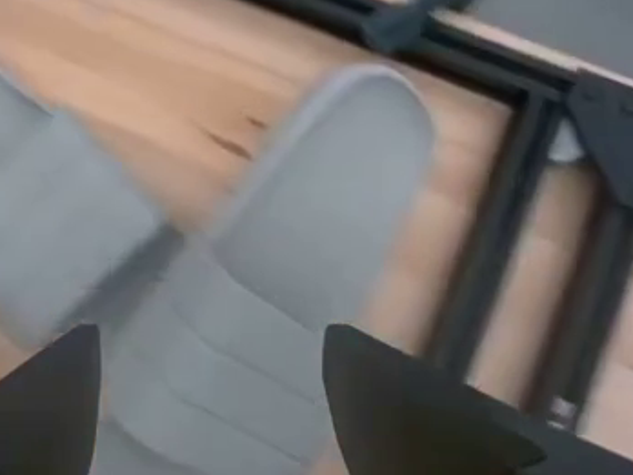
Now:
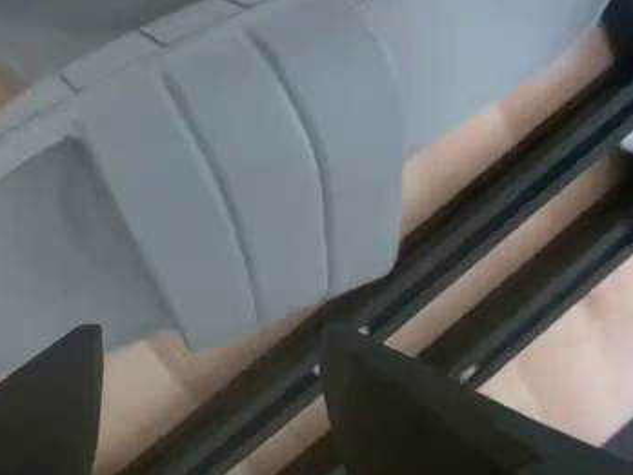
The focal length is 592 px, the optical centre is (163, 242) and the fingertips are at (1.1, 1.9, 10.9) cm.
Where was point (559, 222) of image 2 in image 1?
[567, 239]
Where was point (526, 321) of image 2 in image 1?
[590, 322]
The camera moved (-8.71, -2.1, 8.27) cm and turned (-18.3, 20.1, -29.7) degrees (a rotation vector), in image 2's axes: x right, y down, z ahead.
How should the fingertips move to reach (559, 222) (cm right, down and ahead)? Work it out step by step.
Match in image 1: (567, 239)
Lens distortion: small
Without the rotation = (567, 239) rotated by (18.3, -20.1, 29.7) degrees = (322, 193)
Parallax in x = 322 - 559 = -237 px
Pixels from centre = 322 - 163 = 159 px
Depth = (focal length · move right - pixels from centre · move ahead) / parallax = (592 · (-8.71) - 159 · 8.27) / (-237) = (-5156.32 - 1314.93) / (-237) = -6471.25 / (-237) = 27.3 cm
Right of the camera ≈ 18.5 cm
Down from the camera ≈ -0.9 cm
From the fingertips = (right, down, depth) - fingertips = (18.5, -0.9, 27.3) - (1.1, 1.9, 10.9) = (17.4, -2.8, 16.4) cm
Between the fingers? no
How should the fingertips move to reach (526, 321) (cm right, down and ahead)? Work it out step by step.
Match in image 1: (590, 322)
Lens distortion: small
Without the rotation = (590, 322) rotated by (18.3, -20.1, 29.7) degrees = (296, 259)
Parallax in x = 296 - 526 = -230 px
Pixels from centre = 296 - 163 = 133 px
Depth = (focal length · move right - pixels from centre · move ahead) / parallax = (592 · (-8.71) - 133 · 8.27) / (-230) = (-5156.32 - 1099.91) / (-230) = -6256.23 / (-230) = 27.2 cm
Right of the camera ≈ 16.9 cm
Down from the camera ≈ 3.7 cm
From the fingertips = (right, down, depth) - fingertips = (16.9, 3.7, 27.2) - (1.1, 1.9, 10.9) = (15.8, 1.8, 16.3) cm
Between the fingers? no
